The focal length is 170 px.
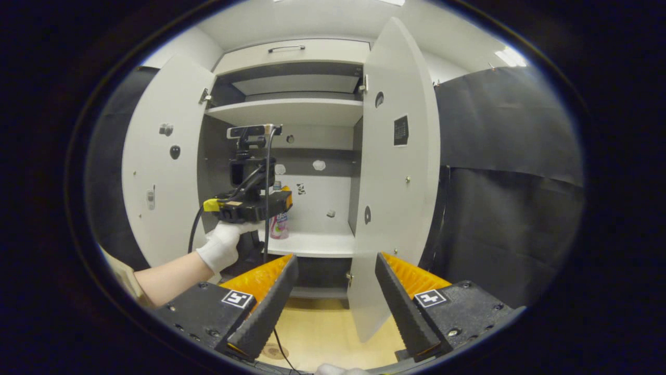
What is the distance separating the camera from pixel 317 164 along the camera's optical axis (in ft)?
2.064

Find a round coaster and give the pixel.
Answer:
[269,350]

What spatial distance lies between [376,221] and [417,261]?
5.22 inches

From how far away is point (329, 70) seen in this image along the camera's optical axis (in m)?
0.420

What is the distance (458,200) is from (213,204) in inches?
40.08

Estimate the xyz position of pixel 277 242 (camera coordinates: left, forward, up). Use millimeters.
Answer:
(170, 465, -175)

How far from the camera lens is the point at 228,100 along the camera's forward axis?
446 millimetres

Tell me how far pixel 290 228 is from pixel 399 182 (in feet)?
1.626

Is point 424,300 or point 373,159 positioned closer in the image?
point 424,300

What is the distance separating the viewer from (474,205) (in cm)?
61.1

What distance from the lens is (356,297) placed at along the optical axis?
36.4 centimetres

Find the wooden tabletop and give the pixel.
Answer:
(322, 333)

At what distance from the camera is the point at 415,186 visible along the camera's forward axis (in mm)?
158

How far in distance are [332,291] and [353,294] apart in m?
0.133

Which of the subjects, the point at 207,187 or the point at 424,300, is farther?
the point at 207,187

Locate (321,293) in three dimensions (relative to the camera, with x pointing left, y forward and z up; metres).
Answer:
(0.041, 0.485, -0.408)

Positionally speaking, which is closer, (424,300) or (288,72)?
(424,300)

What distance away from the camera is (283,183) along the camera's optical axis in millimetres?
632

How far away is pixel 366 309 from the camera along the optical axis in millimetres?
274

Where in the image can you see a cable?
(267,208)

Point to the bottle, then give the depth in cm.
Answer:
(280, 225), 49.1 cm
